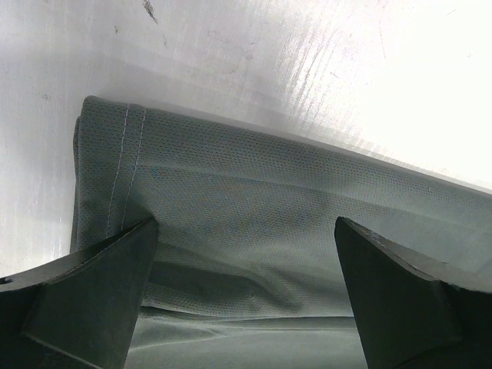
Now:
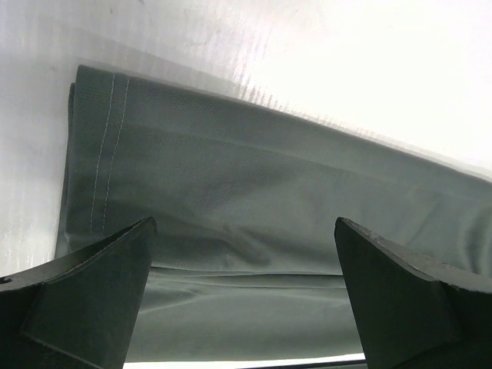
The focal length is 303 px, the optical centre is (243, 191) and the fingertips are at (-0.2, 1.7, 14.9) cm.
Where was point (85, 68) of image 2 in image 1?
[94, 99]
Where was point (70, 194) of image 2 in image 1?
[80, 236]
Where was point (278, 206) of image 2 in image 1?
[315, 247]
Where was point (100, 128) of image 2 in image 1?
[110, 171]
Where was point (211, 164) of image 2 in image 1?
[240, 203]
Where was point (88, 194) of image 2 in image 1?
[100, 235]
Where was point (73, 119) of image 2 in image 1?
[79, 163]
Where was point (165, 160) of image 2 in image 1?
[187, 199]
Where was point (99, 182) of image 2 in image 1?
[112, 223]
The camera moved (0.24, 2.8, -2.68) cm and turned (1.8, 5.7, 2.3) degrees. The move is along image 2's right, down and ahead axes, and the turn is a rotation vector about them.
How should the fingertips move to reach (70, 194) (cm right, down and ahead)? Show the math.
Same point in image 1: (80, 236)
Lens distortion: small
Corrected for the turn = (80, 236) rotated by (-1.8, -5.7, -2.3) degrees = (40, 256)
Disparity in y = 256 - 194 = 62 px
Pixels from centre = 256 - 191 = 65 px
Depth = (focal length * move down - pixels from centre * move ahead) / disparity = (303 * 2.8 - 65 * (-2.68)) / 62 = (848.4 - (-174.2)) / 62 = 1022.6 / 62 = 16.5 cm
Right of the camera = (x - centre x) * depth / focal length = (70 - 243) * 16.5 / 303 = -9.4 cm
Down from the camera = (y - centre y) * depth / focal length = (194 - 191) * 16.5 / 303 = 0.2 cm
Offset = (right, down, depth) - fingertips = (-9.4, 0.2, 16.5) - (-0.2, 1.7, 14.9) = (-9.2, -1.5, 1.6) cm
Between the fingers? no
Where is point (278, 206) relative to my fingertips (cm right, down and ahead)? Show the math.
Same point in image 1: (315, 247)
Lens distortion: small
Corrected for the turn = (315, 247) rotated by (-1.8, -5.7, -2.3) degrees = (286, 253)
Disparity in y = 253 - 206 = 47 px
Pixels from centre = 253 - 191 = 62 px
Depth = (focal length * move down - pixels from centre * move ahead) / disparity = (303 * 2.8 - 62 * (-2.68)) / 47 = (848.4 - (-166.16)) / 47 = 1014.56 / 47 = 21.6 cm
Right of the camera = (x - centre x) * depth / focal length = (278 - 243) * 21.6 / 303 = 2.5 cm
Down from the camera = (y - centre y) * depth / focal length = (206 - 191) * 21.6 / 303 = 1.1 cm
Offset = (right, down, depth) - fingertips = (2.5, 1.1, 21.6) - (-0.2, 1.7, 14.9) = (2.7, -0.6, 6.7) cm
Between the fingers? no
